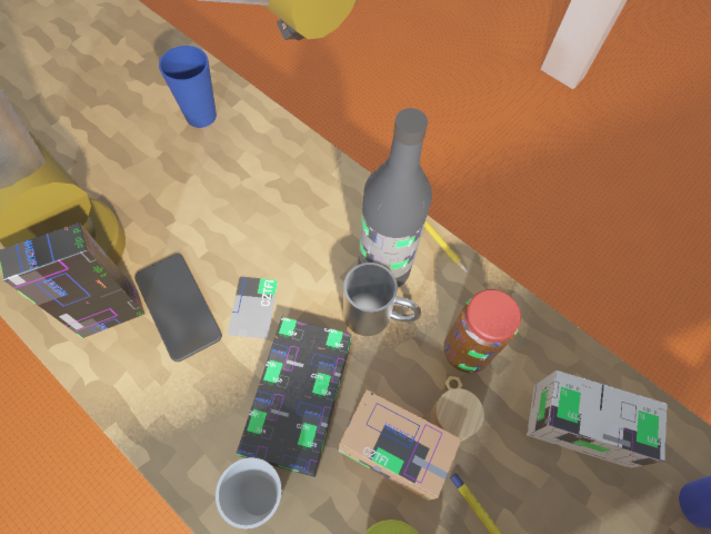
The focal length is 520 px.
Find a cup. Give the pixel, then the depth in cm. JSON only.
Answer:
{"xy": [248, 493], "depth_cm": 60.7}

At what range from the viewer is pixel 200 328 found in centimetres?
68.8

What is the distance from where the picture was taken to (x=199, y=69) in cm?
80.3

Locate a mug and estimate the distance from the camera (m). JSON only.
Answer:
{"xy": [373, 294], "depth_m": 0.722}

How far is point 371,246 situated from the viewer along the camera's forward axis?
2.077 feet

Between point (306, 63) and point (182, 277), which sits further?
point (306, 63)

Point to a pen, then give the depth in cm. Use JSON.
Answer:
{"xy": [443, 245], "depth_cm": 75.5}

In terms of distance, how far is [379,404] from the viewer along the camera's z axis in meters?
0.590

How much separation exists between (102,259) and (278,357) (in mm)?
231

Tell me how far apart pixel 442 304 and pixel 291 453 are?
0.282 meters

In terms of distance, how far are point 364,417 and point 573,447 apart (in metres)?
0.263

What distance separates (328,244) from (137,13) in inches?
23.37

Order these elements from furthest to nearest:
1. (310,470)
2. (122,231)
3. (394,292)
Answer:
1. (122,231)
2. (394,292)
3. (310,470)

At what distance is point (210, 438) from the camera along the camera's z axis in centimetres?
63.6

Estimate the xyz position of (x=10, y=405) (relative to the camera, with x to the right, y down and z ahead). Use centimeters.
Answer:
(-89.6, 35.9, 135.8)

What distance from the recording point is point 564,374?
23.90 inches

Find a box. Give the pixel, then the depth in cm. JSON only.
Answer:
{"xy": [400, 445], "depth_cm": 57.2}

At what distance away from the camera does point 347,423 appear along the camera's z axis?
649 millimetres

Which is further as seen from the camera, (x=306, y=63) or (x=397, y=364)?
(x=306, y=63)

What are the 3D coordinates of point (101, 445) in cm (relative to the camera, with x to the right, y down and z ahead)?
(-64.2, 45.1, 132.2)

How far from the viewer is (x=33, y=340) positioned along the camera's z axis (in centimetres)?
68.2
